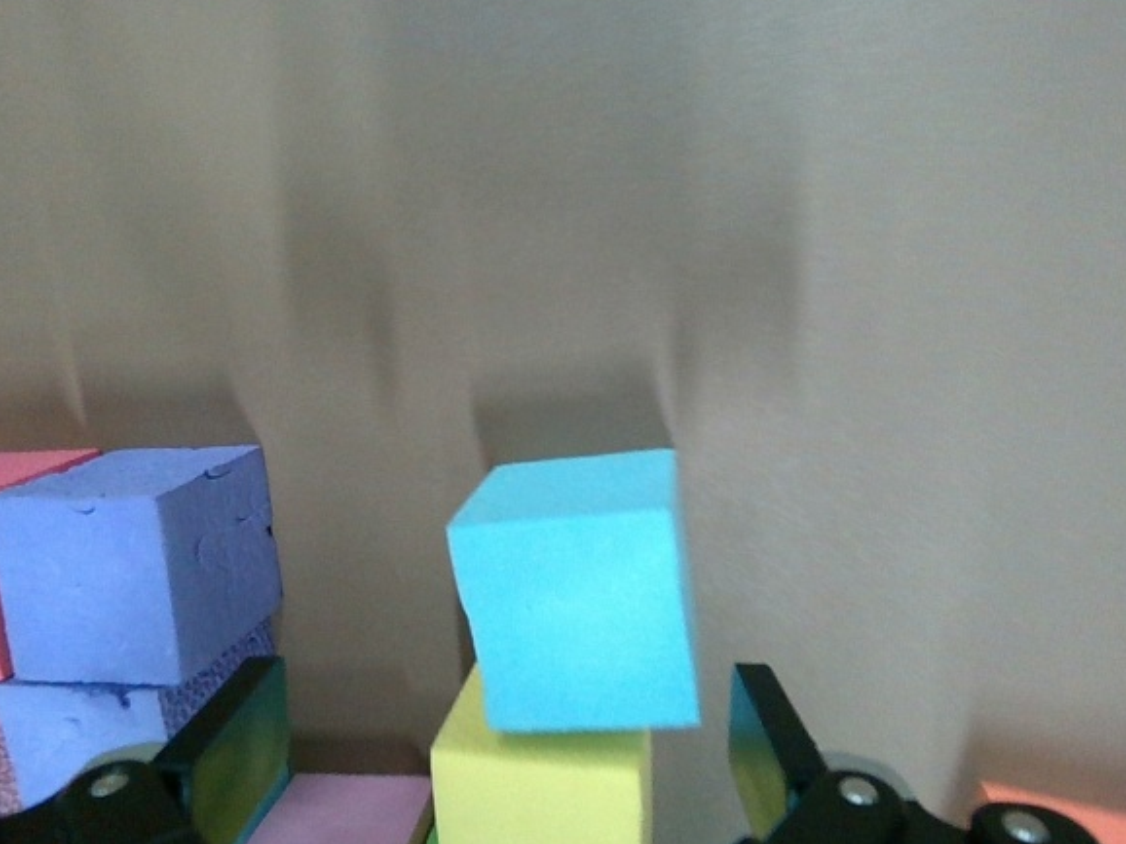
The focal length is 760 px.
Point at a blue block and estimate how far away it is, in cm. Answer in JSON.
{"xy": [571, 568], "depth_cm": 16.9}
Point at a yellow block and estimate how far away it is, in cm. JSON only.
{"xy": [532, 805], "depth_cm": 18.1}
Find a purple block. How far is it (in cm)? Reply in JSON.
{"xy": [337, 825], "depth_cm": 26.5}
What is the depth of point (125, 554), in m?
0.22
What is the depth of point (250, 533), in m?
0.26
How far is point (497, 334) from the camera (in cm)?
24.3
